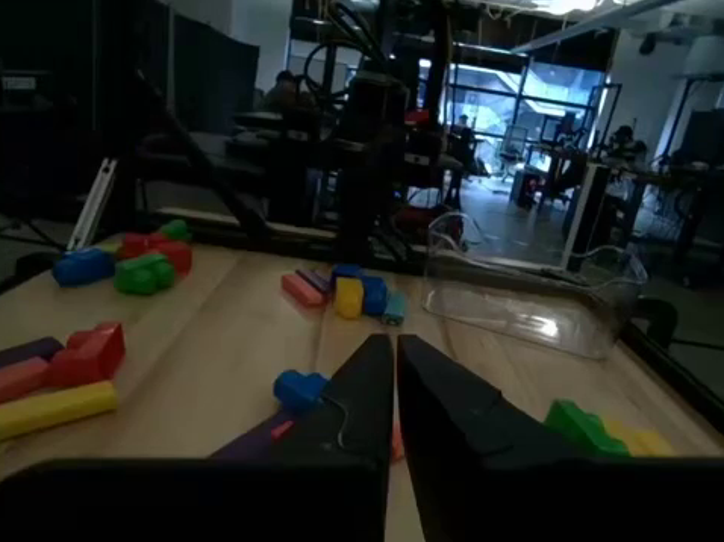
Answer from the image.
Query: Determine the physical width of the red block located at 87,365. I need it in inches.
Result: 2.2 inches
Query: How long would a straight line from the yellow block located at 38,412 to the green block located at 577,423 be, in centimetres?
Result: 39.2 centimetres
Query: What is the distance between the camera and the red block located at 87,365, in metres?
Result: 0.368 metres
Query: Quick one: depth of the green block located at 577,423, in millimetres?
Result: 383 millimetres
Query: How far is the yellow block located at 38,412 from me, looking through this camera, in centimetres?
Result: 32.9 centimetres
